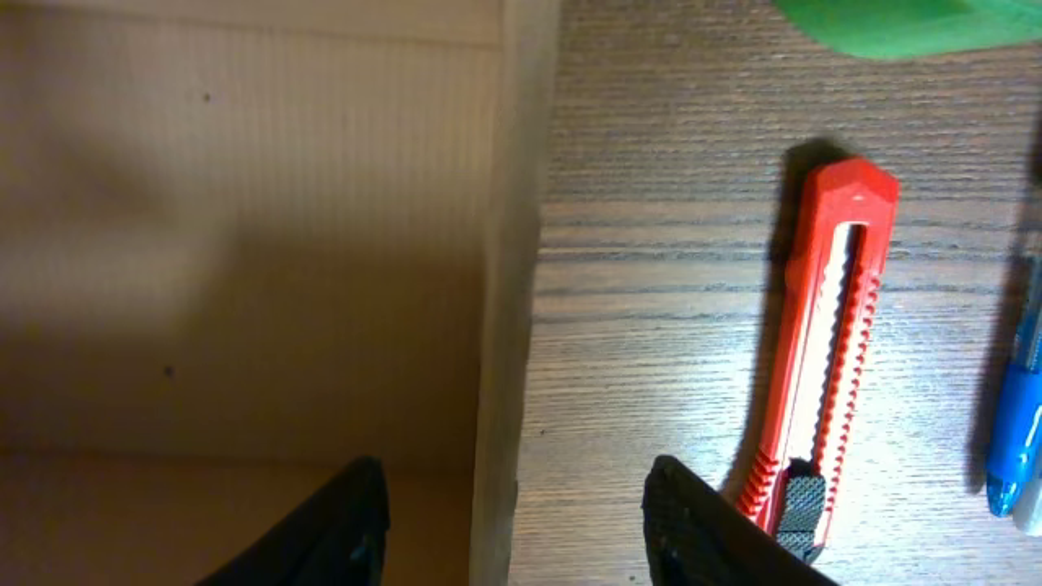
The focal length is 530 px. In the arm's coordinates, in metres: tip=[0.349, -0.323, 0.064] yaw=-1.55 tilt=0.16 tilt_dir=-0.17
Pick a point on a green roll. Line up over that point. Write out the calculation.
Green roll: pixel (873, 30)
Where the gripper would land: (513, 348)
Error right in the picture: about 0.091 m
Error up in the picture: about 0.086 m
Picture right, in the arm's axes = (cos(yaw), sin(yaw)) = (cos(-1.55), sin(-1.55)) = (0.021, -1.000)
Picture up, in the arm's axes = (-sin(yaw), cos(yaw)) = (1.000, 0.021)
Move = error right * picture right + error up * picture up = 0.091 * (0.021, -1.000) + 0.086 * (1.000, 0.021) = (0.088, -0.089) m
Goal = tip + move = (0.349, -0.323) + (0.088, -0.089) = (0.437, -0.412) m
Distance to move = sqrt(0.088^2 + (-0.089)^2) = 0.125 m
Already lined up (within 0.02 m)? 0.125 >= 0.02, so no
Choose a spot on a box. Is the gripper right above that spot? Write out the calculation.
Box: pixel (272, 153)
Where the gripper would land: (513, 348)
Error right in the picture: about -0.066 m
Error up in the picture: about 0.054 m
Picture right, in the arm's axes = (cos(yaw), sin(yaw)) = (cos(-1.55), sin(-1.55)) = (0.021, -1.000)
Picture up, in the arm's axes = (-sin(yaw), cos(yaw)) = (1.000, 0.021)
Move = error right * picture right + error up * picture up = -0.066 * (0.021, -1.000) + 0.054 * (1.000, 0.021) = (0.053, 0.067) m
Goal = tip + move = (0.349, -0.323) + (0.053, 0.067) = (0.402, -0.256) m
Distance to move = sqrt(0.053^2 + 0.067^2) = 0.085 m
Lined up (within 0.02 m)? 0.085 >= 0.02, so no
